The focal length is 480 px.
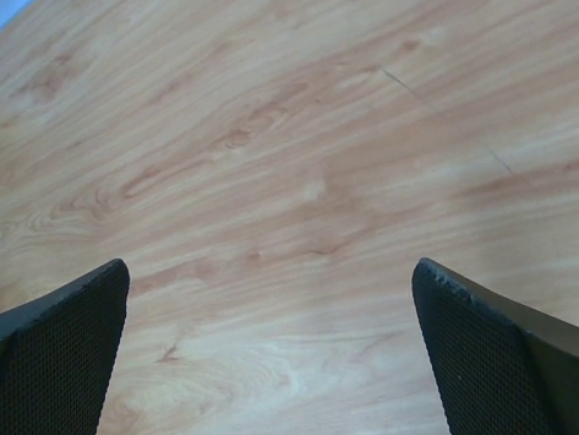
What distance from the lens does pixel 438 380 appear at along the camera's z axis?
134mm

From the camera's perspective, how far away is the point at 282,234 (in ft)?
1.124

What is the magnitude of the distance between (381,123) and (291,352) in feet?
0.539

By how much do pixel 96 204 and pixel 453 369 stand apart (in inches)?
16.53

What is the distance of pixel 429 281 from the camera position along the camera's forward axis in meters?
0.141

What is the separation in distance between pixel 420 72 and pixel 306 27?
0.106 m

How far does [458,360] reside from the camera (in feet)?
0.390

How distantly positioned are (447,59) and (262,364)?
0.236m

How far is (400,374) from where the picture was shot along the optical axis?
0.918 ft

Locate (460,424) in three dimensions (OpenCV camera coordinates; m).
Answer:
(0.042, 0.051, 0.118)

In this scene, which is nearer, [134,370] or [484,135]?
[484,135]

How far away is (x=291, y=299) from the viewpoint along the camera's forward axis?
0.328 m

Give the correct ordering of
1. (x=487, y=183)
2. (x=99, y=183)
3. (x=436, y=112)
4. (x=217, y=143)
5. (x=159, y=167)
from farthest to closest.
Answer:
(x=99, y=183)
(x=159, y=167)
(x=217, y=143)
(x=436, y=112)
(x=487, y=183)

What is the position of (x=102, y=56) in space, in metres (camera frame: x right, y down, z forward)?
(-0.206, -0.176, 0.510)

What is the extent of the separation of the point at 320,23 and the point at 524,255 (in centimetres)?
22.2

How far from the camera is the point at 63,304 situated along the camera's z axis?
4.15 inches

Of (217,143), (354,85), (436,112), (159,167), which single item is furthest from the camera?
(159,167)

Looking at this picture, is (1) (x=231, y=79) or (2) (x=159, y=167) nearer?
(1) (x=231, y=79)

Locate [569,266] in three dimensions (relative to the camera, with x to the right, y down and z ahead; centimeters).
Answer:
(14.3, 2.5, 24.5)

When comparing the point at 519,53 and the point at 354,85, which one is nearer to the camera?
the point at 519,53

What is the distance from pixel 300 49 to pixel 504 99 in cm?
15.9

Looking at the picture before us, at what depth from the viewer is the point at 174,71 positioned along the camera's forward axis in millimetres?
441

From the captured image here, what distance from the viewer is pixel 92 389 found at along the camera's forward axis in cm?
11.9
